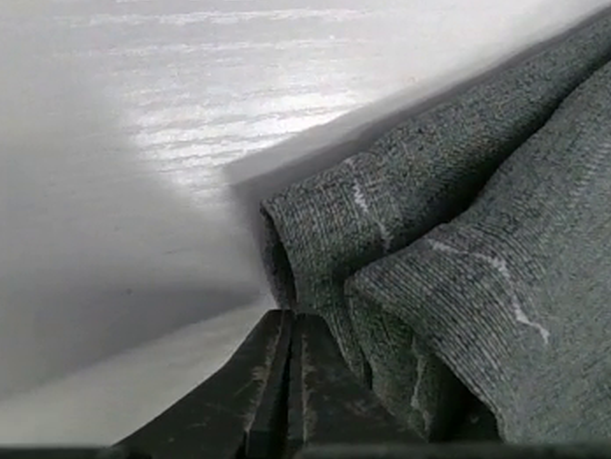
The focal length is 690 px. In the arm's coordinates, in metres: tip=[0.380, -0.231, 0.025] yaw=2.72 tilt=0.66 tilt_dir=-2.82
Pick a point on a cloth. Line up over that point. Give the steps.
Cloth: at (606, 243)
Where the gripper would land: (278, 308)
Gap right in the image ≈ 0.097 m
Gap up in the image ≈ -0.004 m
Image right, in the arm's axes = (cos(yaw), sin(yaw)) = (cos(2.72), sin(2.72)) = (-0.912, 0.409)
Image up, in the arm's axes = (-sin(yaw), cos(yaw)) = (-0.409, -0.912)
Move = gap right × image right + gap up × image up = 0.097 × (-0.912, 0.409) + (-0.004) × (-0.409, -0.912) = (-0.087, 0.043) m
New position = tip + move = (0.380, -0.231) + (-0.087, 0.043) = (0.293, -0.188) m
Distance to move = √((-0.087)² + 0.043²) = 0.097 m
Lined up before moving (within 0.02 m)? 0.097 ≥ 0.02, so no
